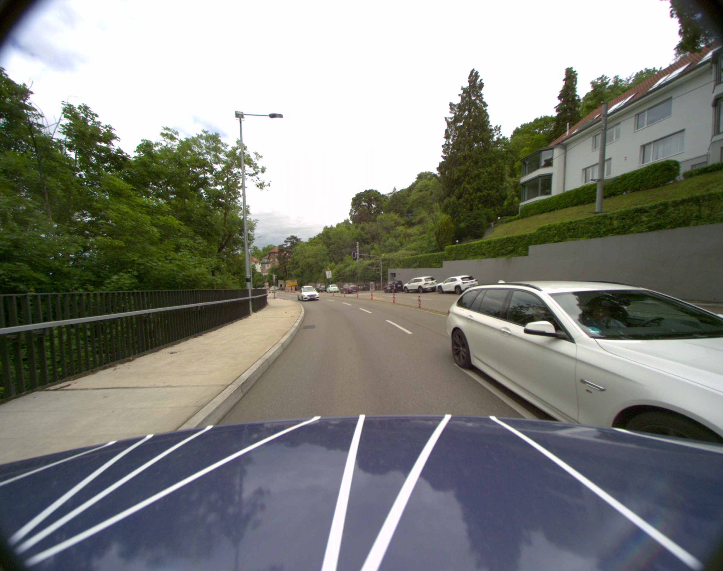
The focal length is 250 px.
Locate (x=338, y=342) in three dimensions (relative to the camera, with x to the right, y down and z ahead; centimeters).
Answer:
(-72, 159, 748)

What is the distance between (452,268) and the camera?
26.4m

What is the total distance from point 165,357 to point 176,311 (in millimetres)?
1333

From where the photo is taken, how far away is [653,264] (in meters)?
11.1

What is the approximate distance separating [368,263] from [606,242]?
104 ft

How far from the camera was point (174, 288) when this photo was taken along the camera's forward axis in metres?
8.38

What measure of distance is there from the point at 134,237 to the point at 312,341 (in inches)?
260

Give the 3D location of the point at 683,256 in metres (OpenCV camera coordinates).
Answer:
(12.86, -1.29, 10.17)

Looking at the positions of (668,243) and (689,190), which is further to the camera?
(689,190)

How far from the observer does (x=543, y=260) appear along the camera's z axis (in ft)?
54.6

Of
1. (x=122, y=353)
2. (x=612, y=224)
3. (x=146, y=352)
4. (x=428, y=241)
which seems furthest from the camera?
(x=428, y=241)

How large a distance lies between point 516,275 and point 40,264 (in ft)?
75.4

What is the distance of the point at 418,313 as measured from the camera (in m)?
12.5

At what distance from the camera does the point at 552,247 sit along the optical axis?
16.0 m

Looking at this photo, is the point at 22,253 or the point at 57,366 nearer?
the point at 57,366

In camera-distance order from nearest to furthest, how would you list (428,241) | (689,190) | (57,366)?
(57,366), (689,190), (428,241)

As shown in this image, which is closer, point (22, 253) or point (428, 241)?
point (22, 253)

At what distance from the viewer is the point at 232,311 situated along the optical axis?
400 inches

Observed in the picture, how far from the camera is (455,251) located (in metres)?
26.6

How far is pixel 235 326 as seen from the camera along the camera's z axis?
9.75 metres

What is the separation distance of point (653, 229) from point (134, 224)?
20923 millimetres

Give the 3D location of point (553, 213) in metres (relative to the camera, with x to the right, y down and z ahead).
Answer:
(18.27, -7.22, 24.39)

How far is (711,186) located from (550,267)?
9090 mm
